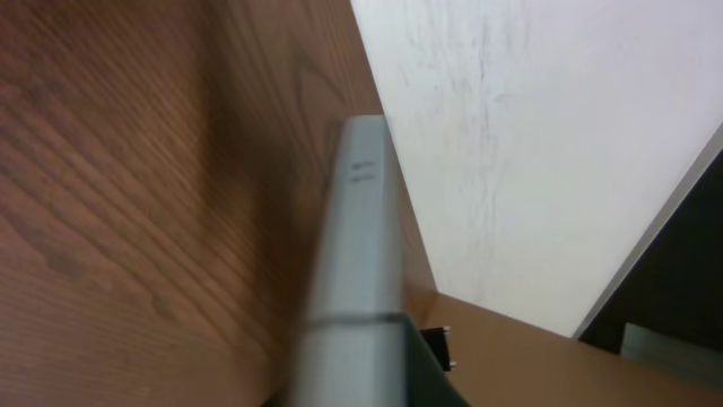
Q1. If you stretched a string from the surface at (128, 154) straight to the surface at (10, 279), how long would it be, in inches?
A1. around 3.6 in

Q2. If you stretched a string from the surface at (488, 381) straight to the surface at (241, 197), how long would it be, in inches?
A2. around 33.7 in

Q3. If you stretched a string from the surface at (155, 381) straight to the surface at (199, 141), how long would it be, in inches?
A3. around 7.9 in

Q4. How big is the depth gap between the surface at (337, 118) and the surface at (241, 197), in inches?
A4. around 3.9 in

